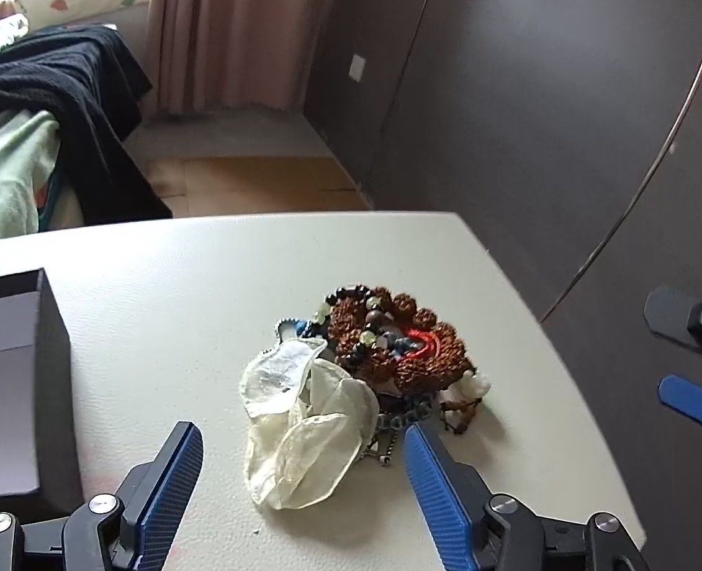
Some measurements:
How far off is point x=578, y=466 from whoever took this picture?
=> Looks like 0.216 m.
Depth estimate for point x=278, y=100, please.
=> Approximately 1.506 m.
Find the depth of point x=200, y=328.
=> 0.217 m, roughly.
